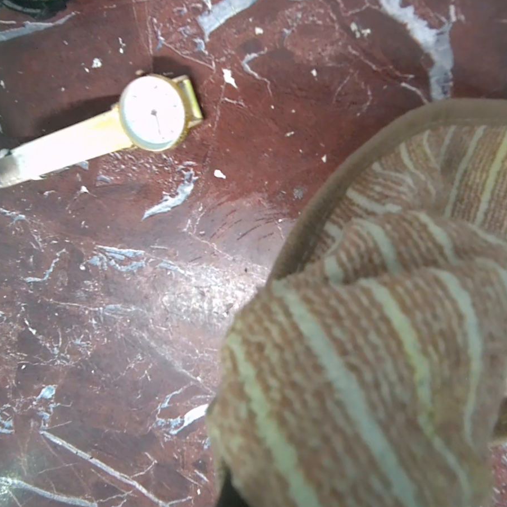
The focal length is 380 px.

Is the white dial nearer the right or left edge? left
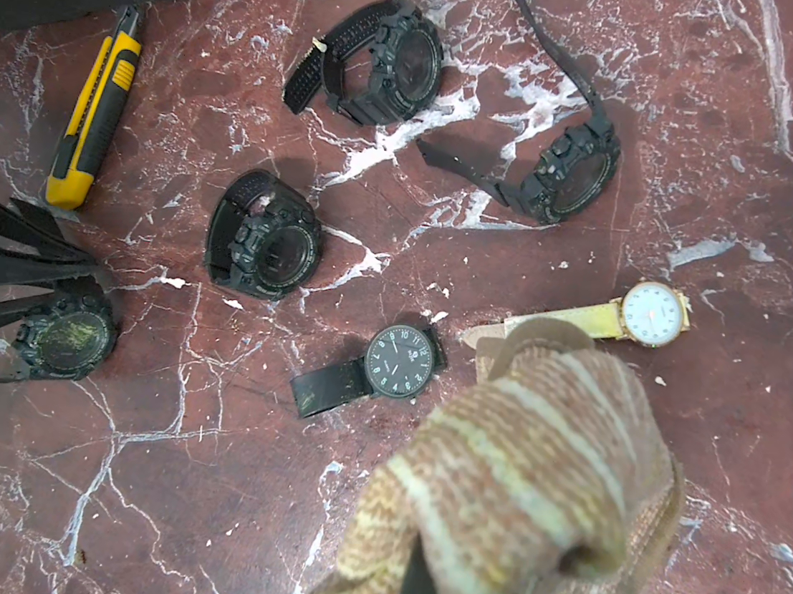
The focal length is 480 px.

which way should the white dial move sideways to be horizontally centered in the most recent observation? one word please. left
